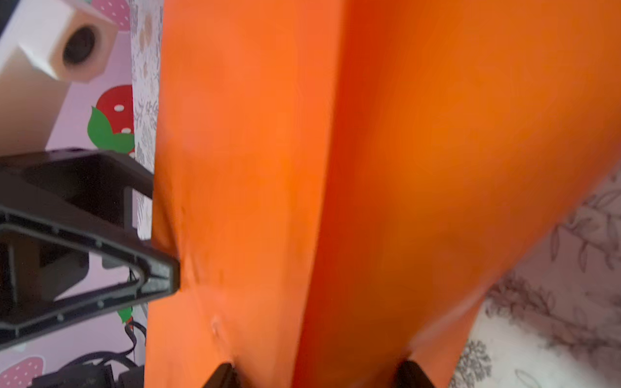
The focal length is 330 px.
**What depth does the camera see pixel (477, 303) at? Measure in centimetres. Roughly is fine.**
12 centimetres

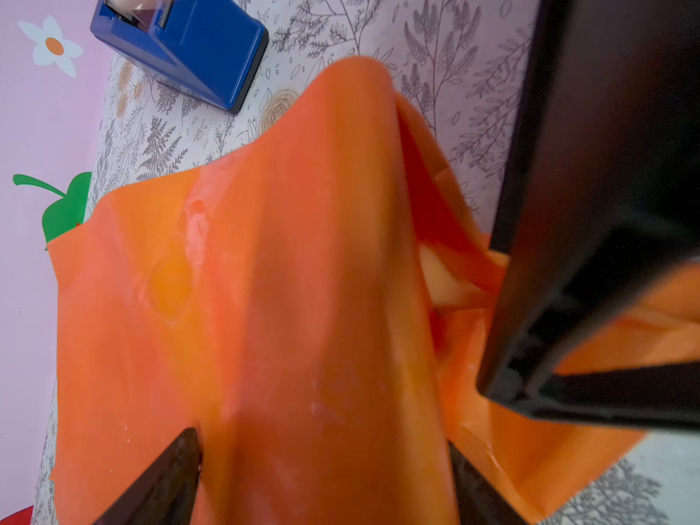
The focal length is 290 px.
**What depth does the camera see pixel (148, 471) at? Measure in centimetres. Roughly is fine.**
7 centimetres

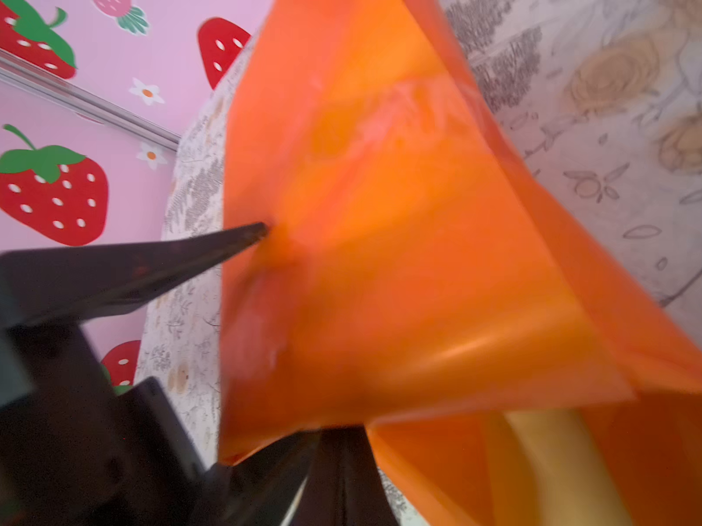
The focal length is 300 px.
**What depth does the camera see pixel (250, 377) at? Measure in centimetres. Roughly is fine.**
11 centimetres

